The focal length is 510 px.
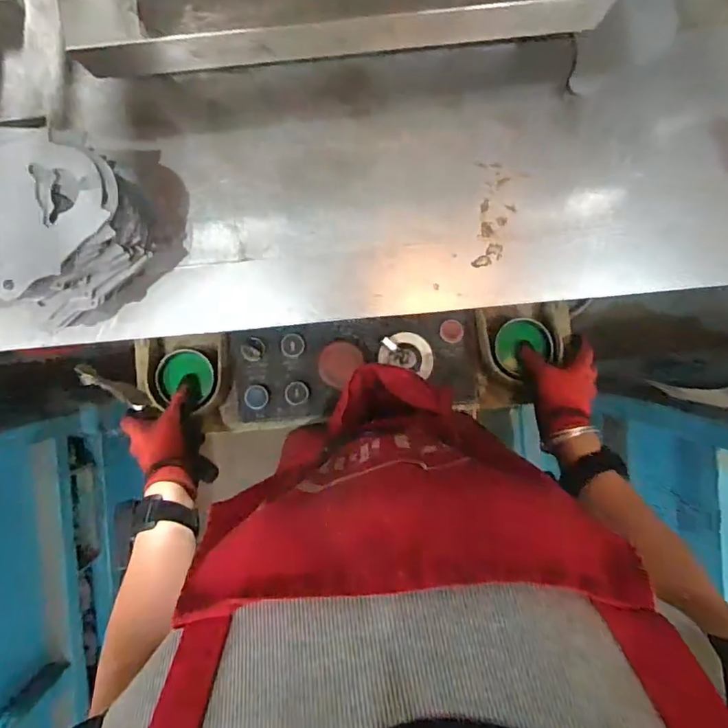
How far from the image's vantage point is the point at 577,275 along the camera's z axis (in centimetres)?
56.2

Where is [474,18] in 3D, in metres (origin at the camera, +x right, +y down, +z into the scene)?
(0.088, -0.276, 0.405)

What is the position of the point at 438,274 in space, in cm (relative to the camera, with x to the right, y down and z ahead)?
(8.1, -9.8, 55.5)

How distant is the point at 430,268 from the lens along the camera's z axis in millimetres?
555

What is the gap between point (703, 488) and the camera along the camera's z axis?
0.620 meters

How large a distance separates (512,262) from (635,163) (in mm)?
182

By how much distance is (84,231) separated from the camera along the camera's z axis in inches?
17.31

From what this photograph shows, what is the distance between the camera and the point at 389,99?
0.539 meters

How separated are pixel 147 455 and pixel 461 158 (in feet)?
1.545

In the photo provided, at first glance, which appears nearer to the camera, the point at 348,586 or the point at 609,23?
the point at 348,586

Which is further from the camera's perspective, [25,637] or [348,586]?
[25,637]

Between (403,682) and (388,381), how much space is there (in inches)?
13.28

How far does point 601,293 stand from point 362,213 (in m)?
0.276

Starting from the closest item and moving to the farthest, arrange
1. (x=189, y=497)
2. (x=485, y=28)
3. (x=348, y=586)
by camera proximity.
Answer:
(x=348, y=586)
(x=485, y=28)
(x=189, y=497)

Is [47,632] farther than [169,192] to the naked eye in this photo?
Yes

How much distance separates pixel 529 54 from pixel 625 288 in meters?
0.268

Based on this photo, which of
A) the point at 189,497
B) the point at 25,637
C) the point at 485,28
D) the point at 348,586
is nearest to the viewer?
the point at 348,586

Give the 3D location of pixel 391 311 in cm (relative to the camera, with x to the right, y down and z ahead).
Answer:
(3.0, -5.8, 56.4)

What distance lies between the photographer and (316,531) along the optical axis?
0.264 metres

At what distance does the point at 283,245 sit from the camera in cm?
56.0

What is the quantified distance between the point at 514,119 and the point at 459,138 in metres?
0.063

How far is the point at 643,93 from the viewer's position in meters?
0.555

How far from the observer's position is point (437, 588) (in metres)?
0.228
